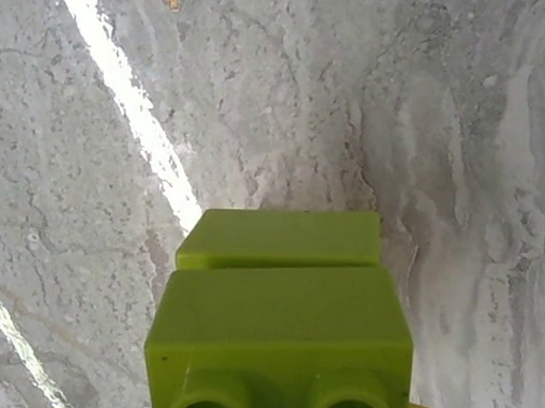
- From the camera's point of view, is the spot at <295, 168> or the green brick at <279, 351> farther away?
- The spot at <295, 168>.
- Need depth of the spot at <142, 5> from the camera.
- 13.4 cm.
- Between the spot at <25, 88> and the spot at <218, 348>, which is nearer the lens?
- The spot at <218, 348>.
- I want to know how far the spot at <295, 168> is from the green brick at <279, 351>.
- 8.0 cm.
